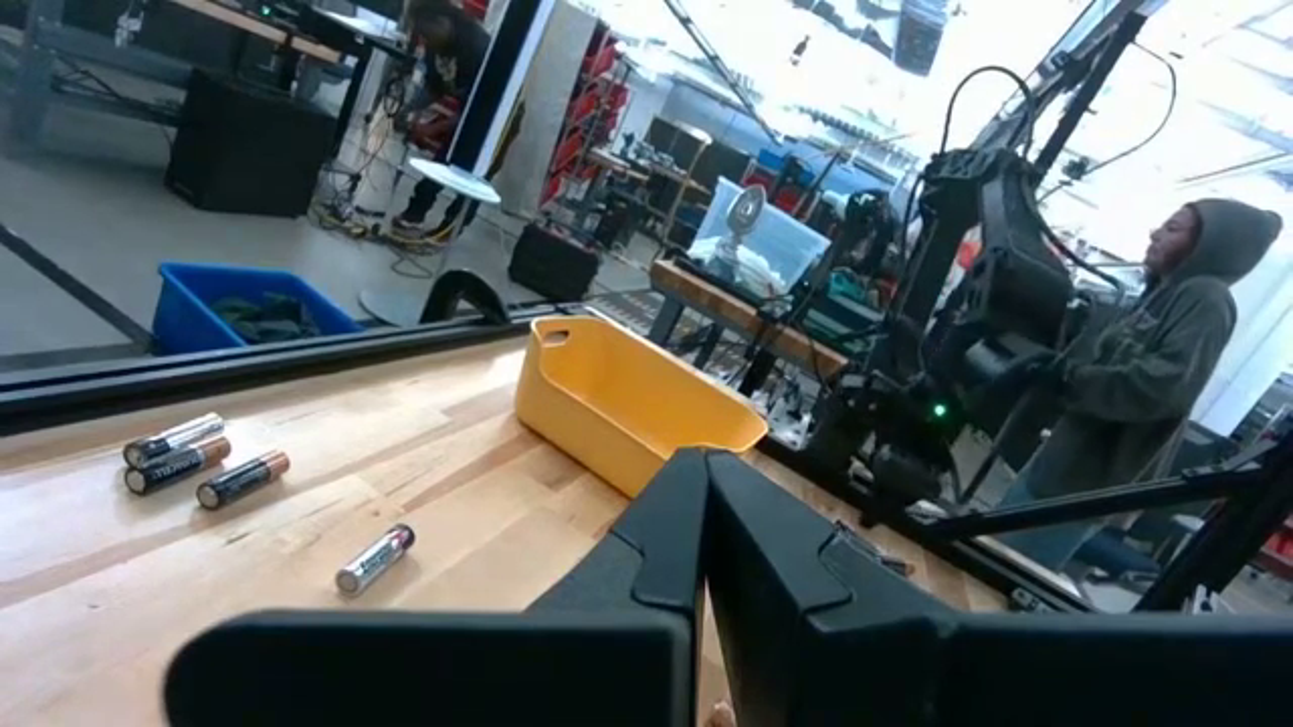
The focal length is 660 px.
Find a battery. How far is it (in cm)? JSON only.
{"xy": [370, 564], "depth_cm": 31.6}
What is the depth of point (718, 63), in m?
4.591
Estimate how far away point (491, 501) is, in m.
0.429
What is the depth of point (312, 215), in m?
3.539
